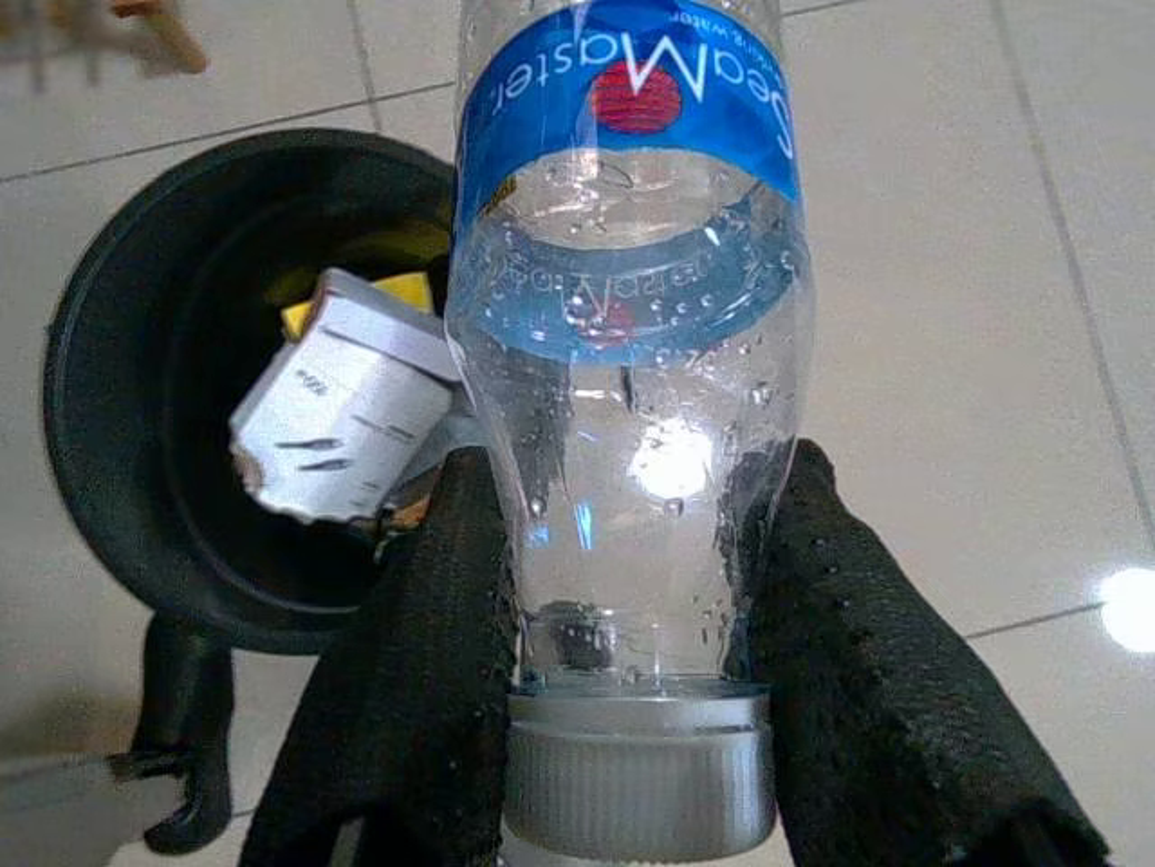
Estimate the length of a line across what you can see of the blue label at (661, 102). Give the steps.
Physical size ≈ 4.6 cm
Edge pixels: (463, 122), (785, 91)
Size in pixels = √((785 - 463)² + (122 - 91)²) = 323 px
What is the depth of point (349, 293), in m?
0.42
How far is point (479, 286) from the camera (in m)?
0.09
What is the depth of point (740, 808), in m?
0.06
